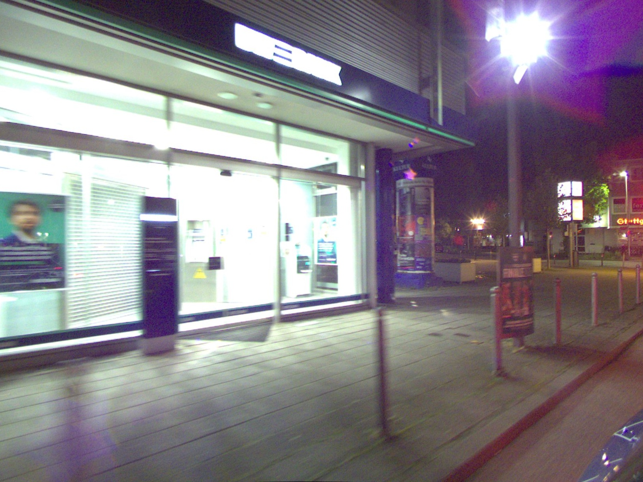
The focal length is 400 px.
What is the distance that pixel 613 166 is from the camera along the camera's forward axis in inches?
1657

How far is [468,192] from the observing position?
181 ft

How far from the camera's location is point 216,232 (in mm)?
9515

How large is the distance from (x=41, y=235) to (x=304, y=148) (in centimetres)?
522

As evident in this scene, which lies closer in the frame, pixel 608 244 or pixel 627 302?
pixel 627 302

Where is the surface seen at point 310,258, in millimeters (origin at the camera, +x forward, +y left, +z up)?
(10453, 283, -431)

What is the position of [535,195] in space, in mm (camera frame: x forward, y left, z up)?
(22910, -12033, 2488)

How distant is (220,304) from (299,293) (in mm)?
2069

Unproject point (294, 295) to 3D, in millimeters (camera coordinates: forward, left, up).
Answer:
(10213, 694, -1345)

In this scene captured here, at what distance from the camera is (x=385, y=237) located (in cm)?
923

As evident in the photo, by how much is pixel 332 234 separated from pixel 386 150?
255cm

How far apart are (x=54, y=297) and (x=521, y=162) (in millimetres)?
7390

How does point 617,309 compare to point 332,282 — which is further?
point 332,282

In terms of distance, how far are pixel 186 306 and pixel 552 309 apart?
312 inches

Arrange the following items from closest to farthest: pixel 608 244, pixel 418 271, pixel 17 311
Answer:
pixel 17 311
pixel 418 271
pixel 608 244

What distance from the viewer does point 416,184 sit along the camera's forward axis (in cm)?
1267

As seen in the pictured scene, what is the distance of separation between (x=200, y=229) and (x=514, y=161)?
7.01 meters

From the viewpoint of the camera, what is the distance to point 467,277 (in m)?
14.4

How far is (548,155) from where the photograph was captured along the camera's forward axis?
150 ft

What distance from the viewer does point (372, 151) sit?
8627 mm

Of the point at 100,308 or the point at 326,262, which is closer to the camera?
the point at 100,308

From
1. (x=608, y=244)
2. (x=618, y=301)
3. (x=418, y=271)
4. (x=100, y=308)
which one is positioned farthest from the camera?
(x=608, y=244)

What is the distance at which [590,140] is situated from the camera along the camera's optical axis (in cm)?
4312
